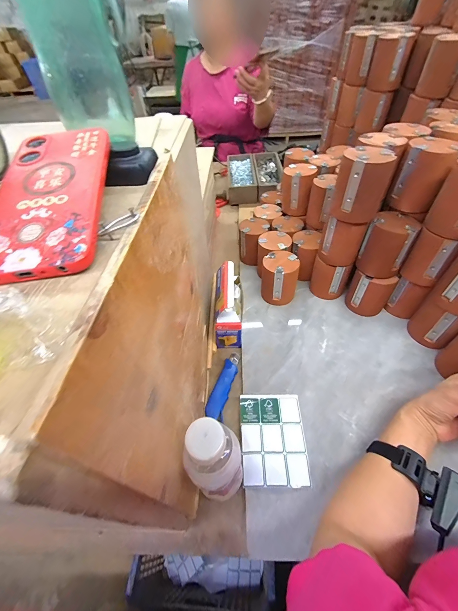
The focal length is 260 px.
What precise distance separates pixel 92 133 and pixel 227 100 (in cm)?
114.0

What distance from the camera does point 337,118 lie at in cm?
83.4

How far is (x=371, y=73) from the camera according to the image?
69.4cm

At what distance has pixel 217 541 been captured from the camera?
0.348 meters

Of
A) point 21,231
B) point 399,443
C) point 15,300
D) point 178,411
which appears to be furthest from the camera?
point 399,443

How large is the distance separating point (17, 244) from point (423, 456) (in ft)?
1.648

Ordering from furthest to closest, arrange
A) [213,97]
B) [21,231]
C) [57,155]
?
[213,97]
[57,155]
[21,231]

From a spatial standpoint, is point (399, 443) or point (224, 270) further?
point (224, 270)

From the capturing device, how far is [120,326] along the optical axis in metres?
0.152

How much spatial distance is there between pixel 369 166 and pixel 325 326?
1.004ft

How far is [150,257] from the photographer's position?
7.96 inches

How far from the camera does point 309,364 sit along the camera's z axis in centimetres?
50.4

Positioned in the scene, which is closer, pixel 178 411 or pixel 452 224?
pixel 178 411

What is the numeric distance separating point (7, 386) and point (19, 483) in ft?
0.142

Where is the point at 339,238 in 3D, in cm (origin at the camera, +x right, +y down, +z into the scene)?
(21.6, -13.1, 50.8)

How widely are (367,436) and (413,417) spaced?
7.7cm

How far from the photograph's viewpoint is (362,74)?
28.05 inches

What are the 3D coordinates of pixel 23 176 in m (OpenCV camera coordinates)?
(-0.159, -0.100, 0.201)

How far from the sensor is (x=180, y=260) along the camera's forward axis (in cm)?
31.0

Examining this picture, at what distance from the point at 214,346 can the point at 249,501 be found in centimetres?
26.6

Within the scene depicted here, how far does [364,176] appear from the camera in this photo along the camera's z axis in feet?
1.338

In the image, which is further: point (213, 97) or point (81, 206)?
point (213, 97)

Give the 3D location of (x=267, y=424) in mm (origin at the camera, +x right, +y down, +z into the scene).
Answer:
(64, 199, 433)
